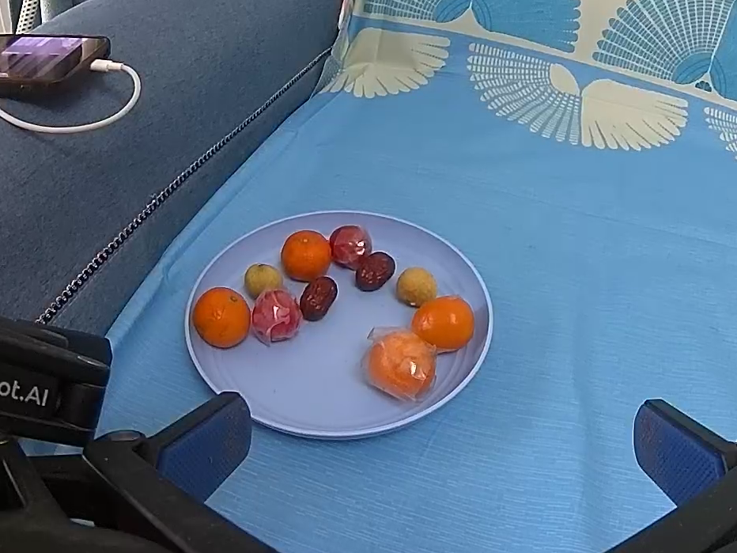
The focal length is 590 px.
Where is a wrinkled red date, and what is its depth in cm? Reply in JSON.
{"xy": [319, 297], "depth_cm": 39.2}
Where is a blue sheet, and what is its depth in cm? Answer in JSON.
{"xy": [666, 272], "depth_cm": 47.2}
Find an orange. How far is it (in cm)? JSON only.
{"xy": [221, 316], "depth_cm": 35.3}
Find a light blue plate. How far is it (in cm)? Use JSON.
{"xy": [300, 387], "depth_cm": 35.5}
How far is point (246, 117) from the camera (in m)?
0.531
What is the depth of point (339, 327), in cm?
39.6
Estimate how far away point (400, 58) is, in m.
0.712
